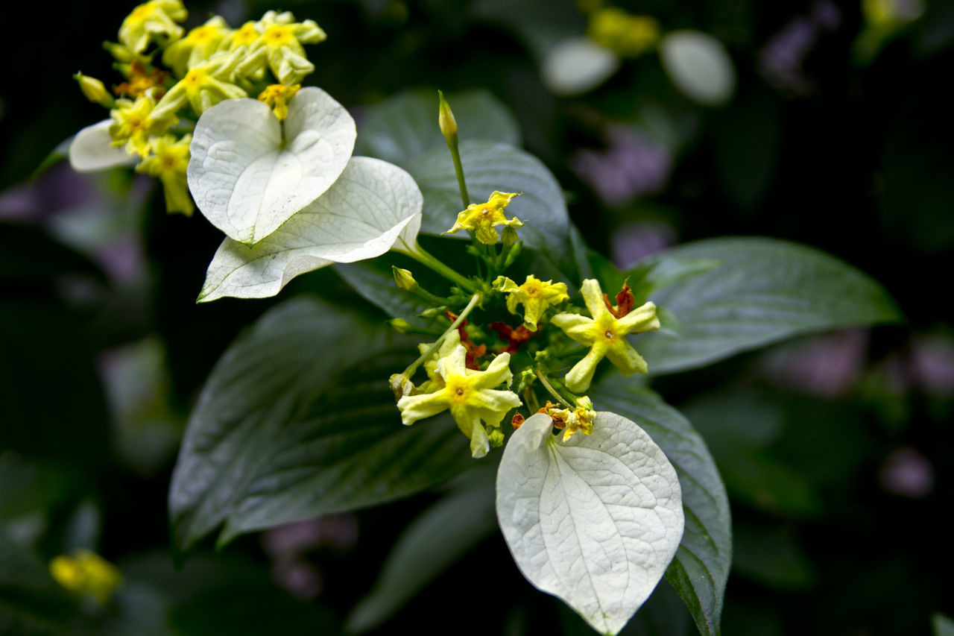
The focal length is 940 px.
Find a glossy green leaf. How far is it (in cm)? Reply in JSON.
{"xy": [303, 429], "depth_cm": 21.7}
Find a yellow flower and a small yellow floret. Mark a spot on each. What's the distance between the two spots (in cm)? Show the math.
Yellow flower: at (466, 397), depth ≈ 17.0 cm
Small yellow floret: at (487, 218), depth ≈ 18.2 cm
Offset across the image ≈ 3.4 cm
Depth offset = 18.2 - 17.0 = 1.2 cm
Straight-line distance = sqrt(offset across the image^2 + depth offset^2) = sqrt(3.4^2 + 1.2^2) = 3.6 cm
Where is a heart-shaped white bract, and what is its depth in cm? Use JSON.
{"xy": [324, 233], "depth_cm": 19.1}
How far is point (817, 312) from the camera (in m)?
0.25
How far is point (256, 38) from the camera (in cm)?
20.1
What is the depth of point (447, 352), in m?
0.18
